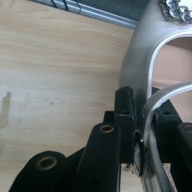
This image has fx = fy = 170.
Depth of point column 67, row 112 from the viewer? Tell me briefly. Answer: Point column 67, row 112 is at a depth of 29.9 cm.
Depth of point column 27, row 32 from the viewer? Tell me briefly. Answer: Point column 27, row 32 is at a depth of 33.1 cm.
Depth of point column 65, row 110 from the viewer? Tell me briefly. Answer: Point column 65, row 110 is at a depth of 30.0 cm.
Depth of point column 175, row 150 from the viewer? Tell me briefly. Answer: Point column 175, row 150 is at a depth of 7.1 cm.
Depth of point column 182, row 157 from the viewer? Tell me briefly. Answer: Point column 182, row 157 is at a depth of 6.1 cm.
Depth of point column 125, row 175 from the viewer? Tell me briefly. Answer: Point column 125, row 175 is at a depth of 28.7 cm.
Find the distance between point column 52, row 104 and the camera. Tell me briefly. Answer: Point column 52, row 104 has a depth from the camera of 29.8 cm.
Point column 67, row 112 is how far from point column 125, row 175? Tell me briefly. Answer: A string stretched from point column 125, row 175 to point column 67, row 112 would measure 14.3 cm.
